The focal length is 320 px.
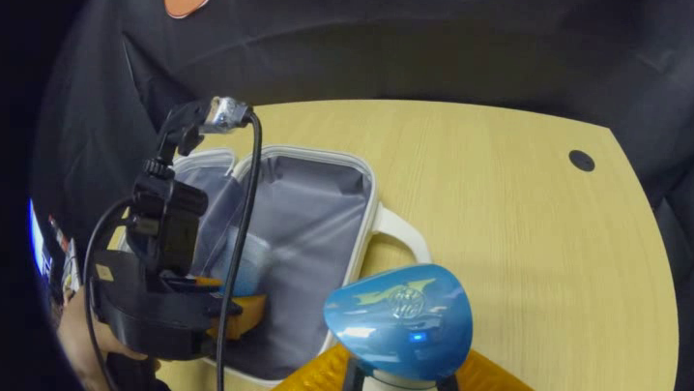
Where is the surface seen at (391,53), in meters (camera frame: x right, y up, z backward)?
(0.083, 0.338, -0.600)

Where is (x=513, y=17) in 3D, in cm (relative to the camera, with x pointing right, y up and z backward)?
(28.8, 38.9, -44.6)

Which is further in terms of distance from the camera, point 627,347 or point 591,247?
point 591,247

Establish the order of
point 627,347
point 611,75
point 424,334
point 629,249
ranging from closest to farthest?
point 424,334 < point 627,347 < point 629,249 < point 611,75

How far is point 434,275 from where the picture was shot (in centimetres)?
11.6

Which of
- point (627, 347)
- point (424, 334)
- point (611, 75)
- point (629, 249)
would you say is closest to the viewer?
point (424, 334)

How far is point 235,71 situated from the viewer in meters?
0.655

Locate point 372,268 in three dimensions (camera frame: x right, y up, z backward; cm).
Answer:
(2.9, -9.6, -36.2)

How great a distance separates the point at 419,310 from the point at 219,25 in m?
0.723

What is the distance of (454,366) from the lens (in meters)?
0.096

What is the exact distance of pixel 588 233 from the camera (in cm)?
34.0

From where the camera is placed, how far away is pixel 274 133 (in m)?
0.642

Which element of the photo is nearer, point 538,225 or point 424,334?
point 424,334

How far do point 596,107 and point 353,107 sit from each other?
541 millimetres

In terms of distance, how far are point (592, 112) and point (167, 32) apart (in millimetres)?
970

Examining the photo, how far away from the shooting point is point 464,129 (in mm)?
537

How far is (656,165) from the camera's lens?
550mm

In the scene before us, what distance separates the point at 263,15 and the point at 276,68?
149mm

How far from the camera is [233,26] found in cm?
56.7

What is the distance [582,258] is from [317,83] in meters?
0.650

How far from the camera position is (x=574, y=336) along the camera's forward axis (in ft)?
0.831

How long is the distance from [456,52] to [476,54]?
0.039m

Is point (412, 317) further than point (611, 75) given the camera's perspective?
No
